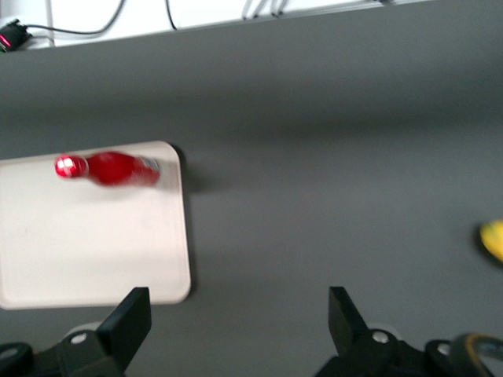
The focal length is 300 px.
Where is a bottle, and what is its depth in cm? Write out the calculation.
Position in the image: (111, 168)
Edges: (106, 151), (106, 185)
Size in the image = 185 - 151 = 34 px
True size ≈ 4.4 cm
Depth = focal length × true size / size in the image = 300 × 4.4 / 34 = 38.8 cm
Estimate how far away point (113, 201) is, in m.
0.515
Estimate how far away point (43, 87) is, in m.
0.524
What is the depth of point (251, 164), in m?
0.487
